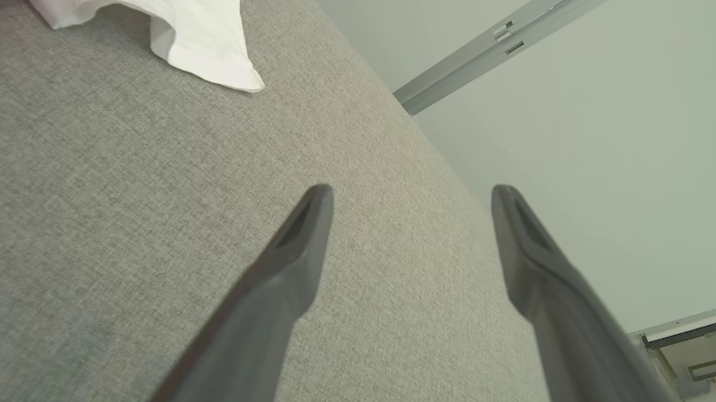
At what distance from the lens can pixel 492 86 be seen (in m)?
0.741

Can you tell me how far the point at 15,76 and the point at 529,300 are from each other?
19.4 cm

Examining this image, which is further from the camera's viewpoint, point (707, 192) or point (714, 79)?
point (707, 192)

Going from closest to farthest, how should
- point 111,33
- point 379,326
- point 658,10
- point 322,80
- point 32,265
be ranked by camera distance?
point 32,265 → point 111,33 → point 379,326 → point 322,80 → point 658,10

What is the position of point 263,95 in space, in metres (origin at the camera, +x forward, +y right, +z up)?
(0.253, -0.059, 0.067)

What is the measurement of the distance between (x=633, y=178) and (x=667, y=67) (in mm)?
256

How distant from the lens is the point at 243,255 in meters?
0.199

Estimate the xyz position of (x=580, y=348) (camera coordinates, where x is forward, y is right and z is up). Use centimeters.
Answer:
(6.3, 3.7, -2.4)

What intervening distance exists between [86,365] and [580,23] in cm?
77.8

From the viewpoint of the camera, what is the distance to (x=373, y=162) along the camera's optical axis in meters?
0.322

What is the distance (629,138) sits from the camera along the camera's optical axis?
2.468ft

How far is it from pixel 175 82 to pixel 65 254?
0.099 metres

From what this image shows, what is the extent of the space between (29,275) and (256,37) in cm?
19.6

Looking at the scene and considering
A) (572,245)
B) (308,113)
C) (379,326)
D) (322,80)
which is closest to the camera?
(379,326)

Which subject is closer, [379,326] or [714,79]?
[379,326]

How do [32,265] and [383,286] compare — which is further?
[383,286]

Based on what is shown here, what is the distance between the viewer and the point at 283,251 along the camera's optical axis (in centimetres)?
8.5

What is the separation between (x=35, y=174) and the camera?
0.492 feet

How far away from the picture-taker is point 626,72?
26.44 inches

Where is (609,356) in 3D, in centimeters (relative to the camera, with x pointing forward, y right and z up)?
(6.0, 4.0, -2.5)

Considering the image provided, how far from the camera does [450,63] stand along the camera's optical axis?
0.723 m

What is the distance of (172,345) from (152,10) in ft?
0.463

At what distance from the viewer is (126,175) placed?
0.568ft
